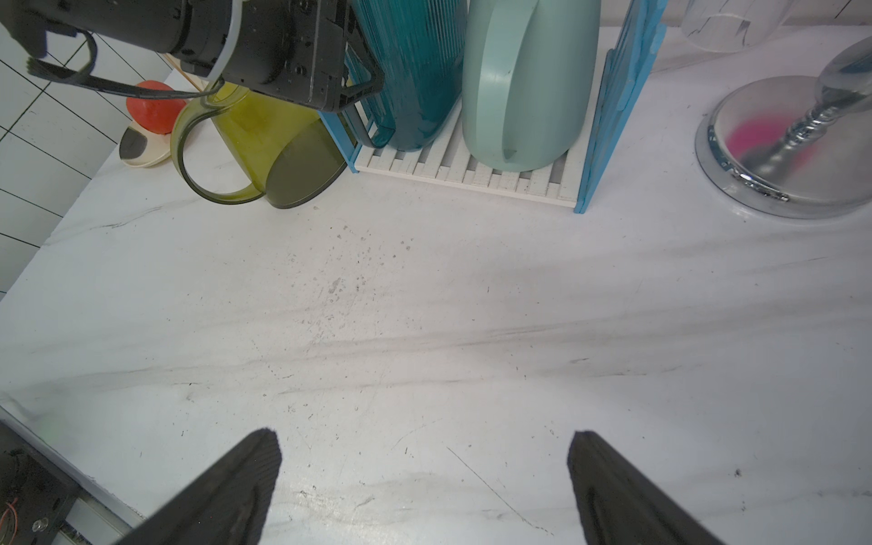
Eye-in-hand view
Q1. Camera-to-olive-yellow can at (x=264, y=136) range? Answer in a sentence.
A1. The camera is separated from the olive-yellow can at (x=264, y=136) by 36.7 centimetres.

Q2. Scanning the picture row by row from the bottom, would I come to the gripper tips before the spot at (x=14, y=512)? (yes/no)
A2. No.

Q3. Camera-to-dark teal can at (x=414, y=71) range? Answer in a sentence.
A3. The camera is separated from the dark teal can at (x=414, y=71) by 30.6 centimetres.

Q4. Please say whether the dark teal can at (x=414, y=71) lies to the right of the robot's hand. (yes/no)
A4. no

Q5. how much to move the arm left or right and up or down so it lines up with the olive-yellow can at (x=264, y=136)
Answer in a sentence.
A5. In the plane at right angles to the fingers, the tool must move to align with the olive-yellow can at (x=264, y=136) by 20.0 centimetres to the left and 6.0 centimetres up.

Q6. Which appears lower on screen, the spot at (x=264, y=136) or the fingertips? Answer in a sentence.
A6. In the camera image, the fingertips appear lower than the spot at (x=264, y=136).

